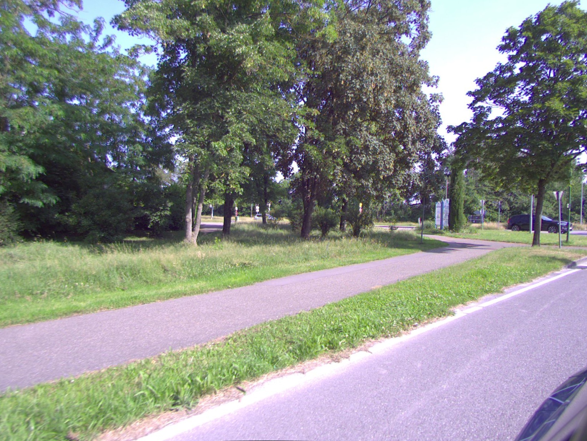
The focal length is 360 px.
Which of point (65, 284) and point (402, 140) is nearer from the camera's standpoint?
point (65, 284)

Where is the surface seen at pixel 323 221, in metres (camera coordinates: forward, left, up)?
(22.82, -1.83, -0.06)

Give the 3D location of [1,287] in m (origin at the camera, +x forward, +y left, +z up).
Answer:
(5.76, 4.87, -1.08)

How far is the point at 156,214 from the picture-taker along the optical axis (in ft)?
62.9

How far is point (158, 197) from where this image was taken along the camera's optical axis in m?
22.0

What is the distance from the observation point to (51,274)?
21.7 feet

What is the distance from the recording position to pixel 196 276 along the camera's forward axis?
8.42 meters

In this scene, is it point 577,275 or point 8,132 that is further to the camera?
point 8,132

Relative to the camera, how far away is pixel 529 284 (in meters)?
8.71

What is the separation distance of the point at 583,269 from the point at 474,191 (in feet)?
176

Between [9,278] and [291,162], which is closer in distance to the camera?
[9,278]

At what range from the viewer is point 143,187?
19.3m

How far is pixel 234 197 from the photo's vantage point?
17189mm

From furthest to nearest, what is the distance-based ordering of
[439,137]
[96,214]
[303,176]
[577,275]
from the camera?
[303,176] > [439,137] > [96,214] > [577,275]

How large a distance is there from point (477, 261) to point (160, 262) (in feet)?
31.5

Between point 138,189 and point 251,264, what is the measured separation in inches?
490

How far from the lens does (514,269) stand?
10.5 m

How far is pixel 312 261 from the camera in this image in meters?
11.5

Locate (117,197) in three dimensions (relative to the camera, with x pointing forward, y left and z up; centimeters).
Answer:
(1604, 804, 98)

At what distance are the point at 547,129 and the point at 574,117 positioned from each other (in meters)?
1.57

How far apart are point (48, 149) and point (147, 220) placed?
7.00 metres

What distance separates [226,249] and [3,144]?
8.98 meters

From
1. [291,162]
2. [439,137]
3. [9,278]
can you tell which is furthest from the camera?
[291,162]
